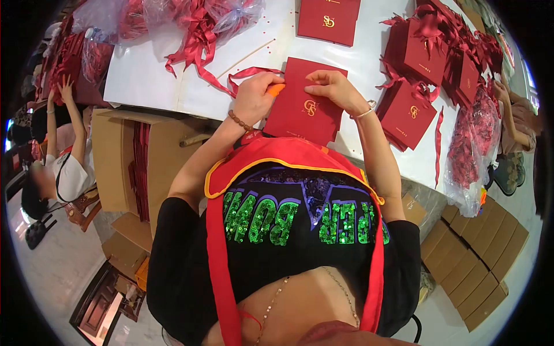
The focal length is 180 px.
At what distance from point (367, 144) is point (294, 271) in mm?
257

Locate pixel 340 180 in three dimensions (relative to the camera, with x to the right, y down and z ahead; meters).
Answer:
(0.073, 0.005, 0.195)

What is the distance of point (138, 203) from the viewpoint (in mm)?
720

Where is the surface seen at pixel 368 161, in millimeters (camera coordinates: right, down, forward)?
(173, -27, 307)

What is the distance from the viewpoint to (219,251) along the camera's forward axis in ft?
0.483

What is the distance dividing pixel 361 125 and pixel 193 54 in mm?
410

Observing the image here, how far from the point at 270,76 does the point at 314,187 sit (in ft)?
0.660

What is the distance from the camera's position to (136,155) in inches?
25.85

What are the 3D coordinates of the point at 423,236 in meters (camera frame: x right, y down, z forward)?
(2.060, 0.861, 1.762)

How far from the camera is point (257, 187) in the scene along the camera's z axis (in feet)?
0.581

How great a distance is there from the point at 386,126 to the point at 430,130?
0.769 feet

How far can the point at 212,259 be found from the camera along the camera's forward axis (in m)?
0.145

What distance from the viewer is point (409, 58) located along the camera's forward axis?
0.841 ft

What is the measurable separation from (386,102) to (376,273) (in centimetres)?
39.5

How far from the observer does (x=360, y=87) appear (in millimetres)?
373

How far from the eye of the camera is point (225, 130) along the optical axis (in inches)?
11.15

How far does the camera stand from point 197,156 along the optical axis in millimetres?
291

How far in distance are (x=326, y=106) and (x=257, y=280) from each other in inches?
12.49
